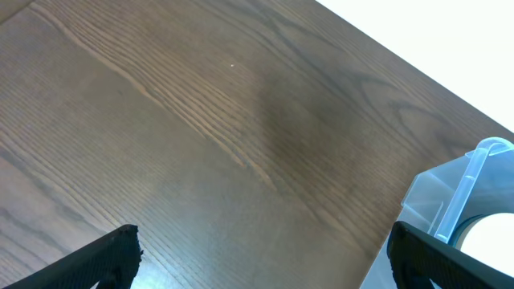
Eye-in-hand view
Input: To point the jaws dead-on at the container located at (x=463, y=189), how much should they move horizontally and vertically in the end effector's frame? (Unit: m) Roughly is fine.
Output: right: 0.23 / down: 0.10
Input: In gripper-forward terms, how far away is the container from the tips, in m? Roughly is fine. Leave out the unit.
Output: 0.17
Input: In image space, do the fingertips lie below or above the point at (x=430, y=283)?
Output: above
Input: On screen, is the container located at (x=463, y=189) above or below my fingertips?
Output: above
